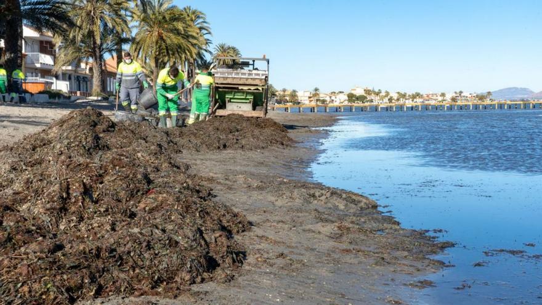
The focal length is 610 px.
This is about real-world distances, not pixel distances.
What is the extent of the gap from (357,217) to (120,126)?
5.25m

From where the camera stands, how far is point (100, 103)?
36.5 m

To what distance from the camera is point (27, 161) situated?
22.8ft

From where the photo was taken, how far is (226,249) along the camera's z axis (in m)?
5.13

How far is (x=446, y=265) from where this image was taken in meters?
5.59

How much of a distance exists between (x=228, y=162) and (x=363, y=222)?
5008 millimetres

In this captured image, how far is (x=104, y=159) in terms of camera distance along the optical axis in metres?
6.81

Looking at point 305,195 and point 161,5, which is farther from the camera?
point 161,5

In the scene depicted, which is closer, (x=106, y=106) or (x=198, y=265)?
(x=198, y=265)

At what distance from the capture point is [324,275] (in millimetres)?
5066

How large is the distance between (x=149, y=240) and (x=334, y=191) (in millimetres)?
4378

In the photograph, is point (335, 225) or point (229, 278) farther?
point (335, 225)

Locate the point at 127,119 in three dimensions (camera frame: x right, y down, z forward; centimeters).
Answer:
(-341, -79, 1441)

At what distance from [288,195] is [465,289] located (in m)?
3.74

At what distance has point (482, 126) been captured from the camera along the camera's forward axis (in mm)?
40500

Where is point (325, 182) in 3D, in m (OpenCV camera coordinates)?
(0.96, 0.53, 10.77)

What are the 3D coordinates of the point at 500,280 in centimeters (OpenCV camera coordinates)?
(194, 109, 516)

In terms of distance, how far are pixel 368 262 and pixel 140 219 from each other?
2089 millimetres

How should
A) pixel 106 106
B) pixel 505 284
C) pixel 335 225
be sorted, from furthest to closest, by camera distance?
pixel 106 106 > pixel 335 225 > pixel 505 284

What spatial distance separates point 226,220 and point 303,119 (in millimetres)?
46839

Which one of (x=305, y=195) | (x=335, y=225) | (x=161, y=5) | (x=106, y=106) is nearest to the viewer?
(x=335, y=225)

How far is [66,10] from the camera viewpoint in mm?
31594

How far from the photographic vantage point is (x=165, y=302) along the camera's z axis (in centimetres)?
414
